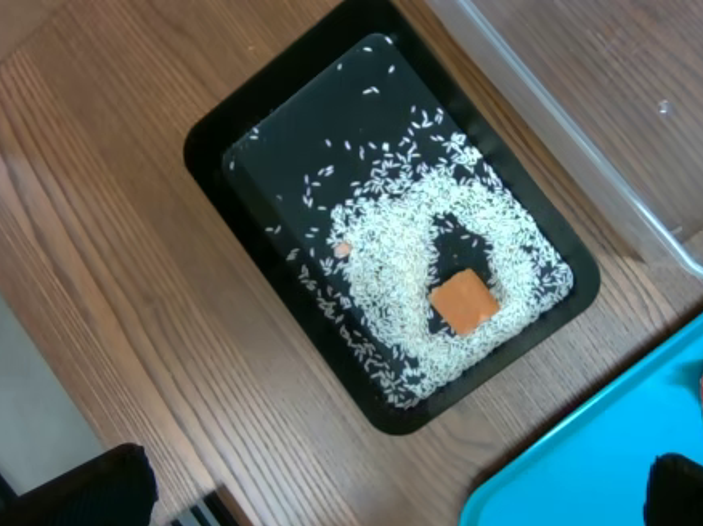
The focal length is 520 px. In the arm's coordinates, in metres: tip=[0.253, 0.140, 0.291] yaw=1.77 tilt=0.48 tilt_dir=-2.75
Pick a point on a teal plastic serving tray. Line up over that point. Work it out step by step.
Teal plastic serving tray: at (551, 520)
Where the gripper would land: (440, 341)
Gap right in the image: about 0.082 m
Gap up in the image: about -0.130 m
Image right, in the arm's axes = (cos(yaw), sin(yaw)) = (cos(1.77), sin(1.77)) = (-0.198, 0.980)
Image up, in the arm's axes = (-sin(yaw), cos(yaw)) = (-0.980, -0.198)
Move = gap right * image right + gap up * image up = 0.082 * (-0.198, 0.980) + (-0.130) * (-0.980, -0.198) = (0.111, 0.106) m
New position = tip + move = (0.253, 0.140) + (0.111, 0.106) = (0.364, 0.246) m
Distance to move = sqrt(0.111^2 + 0.106^2) = 0.153 m
Lined up to begin with (within 0.02 m)? 0.153 >= 0.02, so no
